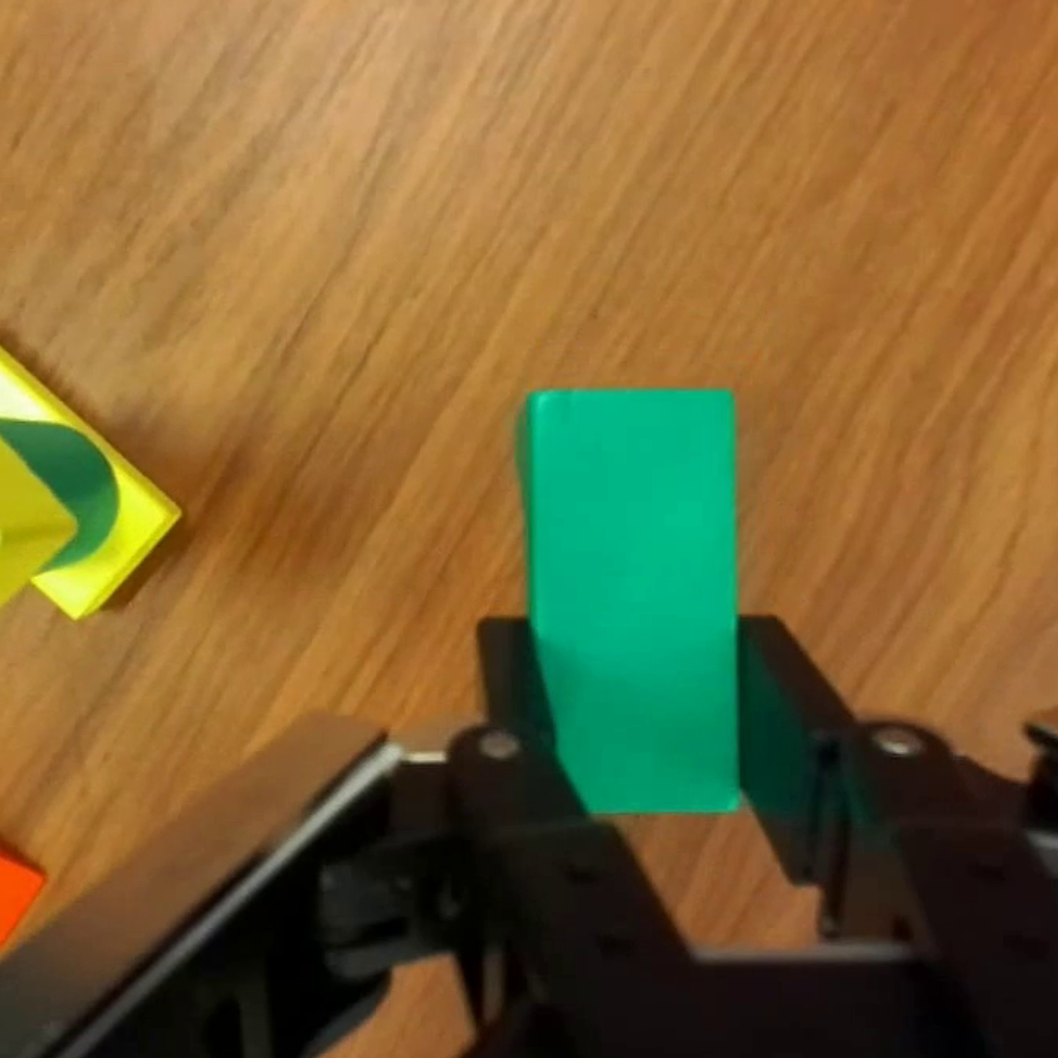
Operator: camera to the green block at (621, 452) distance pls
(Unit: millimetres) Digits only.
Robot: 154
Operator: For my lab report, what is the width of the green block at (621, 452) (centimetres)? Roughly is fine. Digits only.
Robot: 3
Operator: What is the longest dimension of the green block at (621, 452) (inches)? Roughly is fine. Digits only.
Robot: 2
